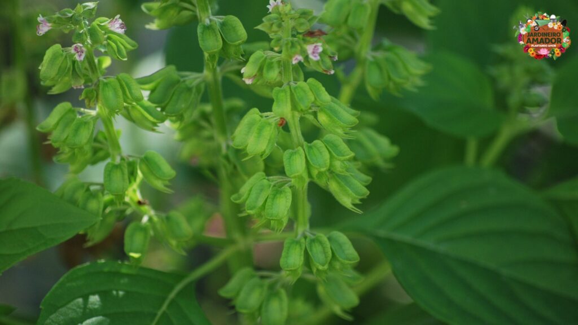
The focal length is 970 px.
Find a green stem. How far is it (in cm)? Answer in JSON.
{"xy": [296, 140], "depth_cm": 20.4}
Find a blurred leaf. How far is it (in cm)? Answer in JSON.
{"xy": [455, 98], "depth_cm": 29.7}
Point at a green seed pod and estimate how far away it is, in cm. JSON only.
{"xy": [136, 240], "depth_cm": 22.5}
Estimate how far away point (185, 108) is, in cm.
22.2
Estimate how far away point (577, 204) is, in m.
0.276
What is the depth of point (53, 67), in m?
0.202
